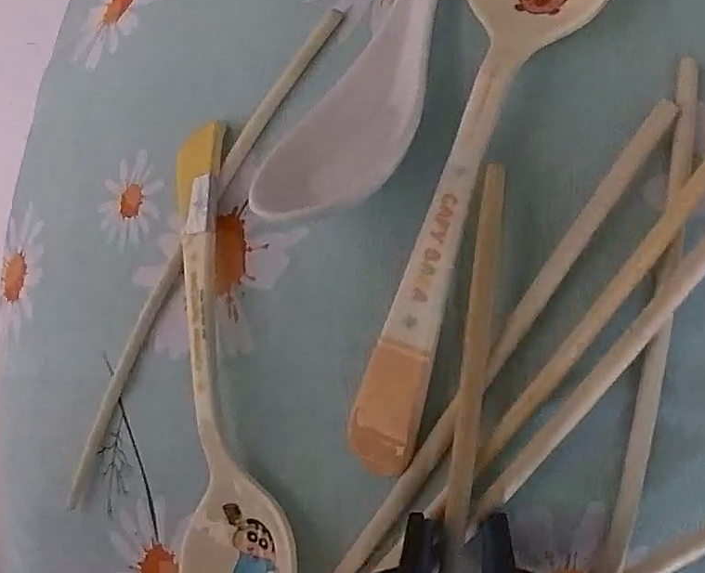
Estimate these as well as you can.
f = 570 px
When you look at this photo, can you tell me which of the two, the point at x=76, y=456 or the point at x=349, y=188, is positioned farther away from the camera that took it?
The point at x=76, y=456.
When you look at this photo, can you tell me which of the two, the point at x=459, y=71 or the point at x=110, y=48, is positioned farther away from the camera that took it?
The point at x=110, y=48.
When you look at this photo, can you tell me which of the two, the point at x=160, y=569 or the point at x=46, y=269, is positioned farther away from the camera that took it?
The point at x=46, y=269.
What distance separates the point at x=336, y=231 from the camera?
Around 15.1 centimeters.
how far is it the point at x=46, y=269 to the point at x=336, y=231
Around 14.5 centimeters.
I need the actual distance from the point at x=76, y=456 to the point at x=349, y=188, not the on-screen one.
Around 14.8 centimeters.
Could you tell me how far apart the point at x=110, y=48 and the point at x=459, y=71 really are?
Around 17.3 centimeters.
